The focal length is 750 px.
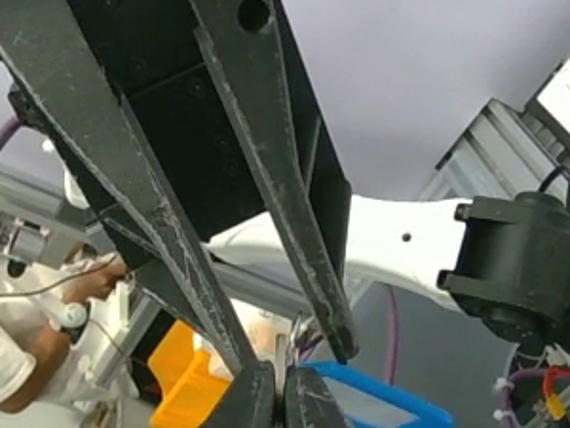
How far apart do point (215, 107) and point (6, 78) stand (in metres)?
0.501

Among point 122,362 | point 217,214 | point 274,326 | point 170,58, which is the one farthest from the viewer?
point 122,362

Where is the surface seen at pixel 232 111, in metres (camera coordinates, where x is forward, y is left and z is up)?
(0.175, 0.012, 0.023)

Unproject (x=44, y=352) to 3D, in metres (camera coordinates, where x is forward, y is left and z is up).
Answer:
(1.383, 0.449, -0.259)

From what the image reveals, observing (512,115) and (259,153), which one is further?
(512,115)

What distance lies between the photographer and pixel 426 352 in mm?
699

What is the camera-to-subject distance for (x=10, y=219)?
91.8 centimetres

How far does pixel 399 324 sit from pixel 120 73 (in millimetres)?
599

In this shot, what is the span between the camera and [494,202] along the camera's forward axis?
473 millimetres

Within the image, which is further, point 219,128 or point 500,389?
point 500,389

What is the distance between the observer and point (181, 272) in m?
0.167

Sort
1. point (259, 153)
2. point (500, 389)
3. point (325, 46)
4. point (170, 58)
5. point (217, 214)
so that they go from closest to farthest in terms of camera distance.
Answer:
point (259, 153) < point (170, 58) < point (217, 214) < point (500, 389) < point (325, 46)

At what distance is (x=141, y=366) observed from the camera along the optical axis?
1.441m

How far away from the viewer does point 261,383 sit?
125 millimetres

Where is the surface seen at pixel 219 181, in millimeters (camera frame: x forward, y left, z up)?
(216, 19, 9)

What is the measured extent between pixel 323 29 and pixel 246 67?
1.763 ft

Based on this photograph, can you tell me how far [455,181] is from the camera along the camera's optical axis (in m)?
0.765

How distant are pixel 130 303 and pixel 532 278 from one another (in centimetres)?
107.3

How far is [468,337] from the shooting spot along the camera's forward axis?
2.163 ft

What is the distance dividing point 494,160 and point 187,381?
47.3 cm

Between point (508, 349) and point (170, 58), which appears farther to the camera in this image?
point (508, 349)

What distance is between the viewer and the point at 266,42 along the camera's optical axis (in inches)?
6.99

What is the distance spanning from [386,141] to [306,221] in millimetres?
618
